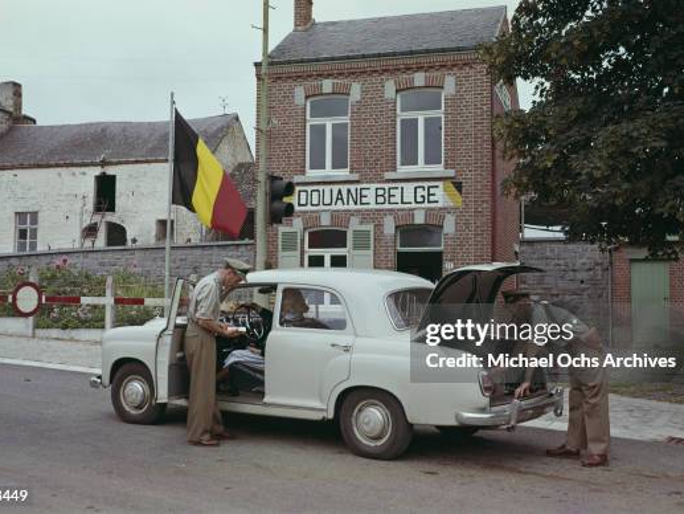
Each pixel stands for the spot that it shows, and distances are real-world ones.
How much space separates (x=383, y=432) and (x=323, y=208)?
1284 centimetres

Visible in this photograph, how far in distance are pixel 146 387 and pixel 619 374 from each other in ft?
29.4

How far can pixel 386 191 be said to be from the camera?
18945 millimetres

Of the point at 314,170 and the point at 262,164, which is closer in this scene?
the point at 262,164

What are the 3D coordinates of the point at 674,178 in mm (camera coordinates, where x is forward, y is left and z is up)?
(9877, -4251, 1008)

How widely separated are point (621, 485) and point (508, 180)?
230 inches

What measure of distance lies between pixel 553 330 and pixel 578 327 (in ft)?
0.83

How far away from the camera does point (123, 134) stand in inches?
1302

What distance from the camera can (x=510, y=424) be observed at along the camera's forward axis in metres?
6.68

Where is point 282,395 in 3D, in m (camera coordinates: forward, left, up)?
(7.38, 0.57, -1.33)

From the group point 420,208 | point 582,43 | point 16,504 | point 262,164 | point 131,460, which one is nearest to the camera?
point 16,504

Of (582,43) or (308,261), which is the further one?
(308,261)

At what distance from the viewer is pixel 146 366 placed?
26.6 ft

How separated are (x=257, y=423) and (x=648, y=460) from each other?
159 inches

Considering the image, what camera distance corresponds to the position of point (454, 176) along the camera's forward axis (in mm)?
18579

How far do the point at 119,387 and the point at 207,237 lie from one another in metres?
22.2

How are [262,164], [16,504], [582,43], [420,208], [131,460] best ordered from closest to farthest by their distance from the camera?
[16,504]
[131,460]
[582,43]
[262,164]
[420,208]

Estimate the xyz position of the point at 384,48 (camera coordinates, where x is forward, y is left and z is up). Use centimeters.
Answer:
(1952, -107, 528)

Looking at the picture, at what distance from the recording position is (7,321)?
17.8m

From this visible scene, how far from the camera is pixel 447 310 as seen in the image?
23.4ft

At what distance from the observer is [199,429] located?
7.34 metres

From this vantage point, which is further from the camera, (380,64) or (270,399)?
(380,64)

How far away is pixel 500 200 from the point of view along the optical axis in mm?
20057
